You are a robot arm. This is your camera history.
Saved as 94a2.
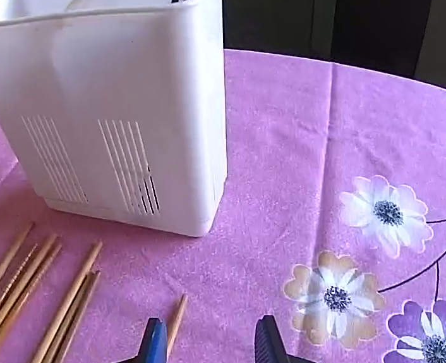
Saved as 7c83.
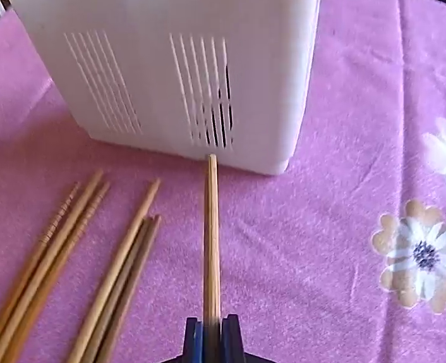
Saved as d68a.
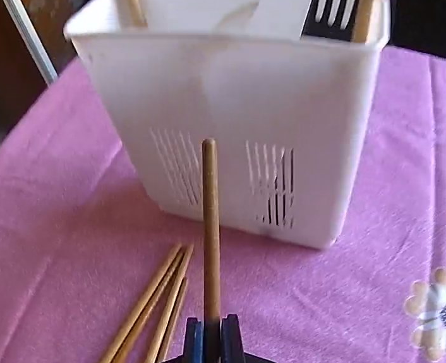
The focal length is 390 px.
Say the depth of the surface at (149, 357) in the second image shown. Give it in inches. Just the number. 6.8
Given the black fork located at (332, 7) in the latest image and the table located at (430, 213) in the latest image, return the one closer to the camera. black fork
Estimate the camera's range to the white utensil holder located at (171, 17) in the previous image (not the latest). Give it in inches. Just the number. 5.5
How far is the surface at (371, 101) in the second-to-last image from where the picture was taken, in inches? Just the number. 9.9
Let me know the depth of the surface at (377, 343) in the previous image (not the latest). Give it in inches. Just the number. 6.6
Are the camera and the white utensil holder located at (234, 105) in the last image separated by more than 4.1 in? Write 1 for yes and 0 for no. 1
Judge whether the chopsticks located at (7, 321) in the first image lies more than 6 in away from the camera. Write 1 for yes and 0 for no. 1
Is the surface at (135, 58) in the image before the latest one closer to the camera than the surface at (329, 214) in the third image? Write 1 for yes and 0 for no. 1
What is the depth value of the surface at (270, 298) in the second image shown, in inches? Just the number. 7.3
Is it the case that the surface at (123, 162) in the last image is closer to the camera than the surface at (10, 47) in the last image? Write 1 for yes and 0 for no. 1
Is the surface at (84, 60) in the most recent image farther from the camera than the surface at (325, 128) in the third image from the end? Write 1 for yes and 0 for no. 0
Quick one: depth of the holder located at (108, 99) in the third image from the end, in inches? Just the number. 7.1
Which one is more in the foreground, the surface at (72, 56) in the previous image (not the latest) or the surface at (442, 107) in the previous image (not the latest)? surface at (72, 56) in the previous image (not the latest)
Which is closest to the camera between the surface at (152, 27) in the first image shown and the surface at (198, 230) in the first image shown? surface at (152, 27) in the first image shown
